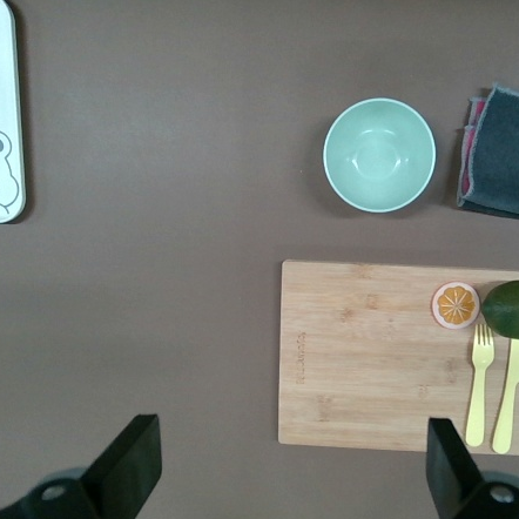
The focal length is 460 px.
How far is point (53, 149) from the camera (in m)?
0.551
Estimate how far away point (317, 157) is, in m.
0.540
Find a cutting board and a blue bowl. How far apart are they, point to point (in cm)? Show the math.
Cutting board: pixel (370, 366), depth ≈ 56.2 cm
Blue bowl: pixel (378, 150), depth ≈ 52.0 cm
Gap in the image plane ≈ 25.7 cm
Depth gap = 56.2 − 52.0 = 4.2 cm
Total distance = √(gap in the image plane² + depth gap²) = √(25.7² + 4.2²) = 26.0 cm
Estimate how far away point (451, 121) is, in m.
0.527
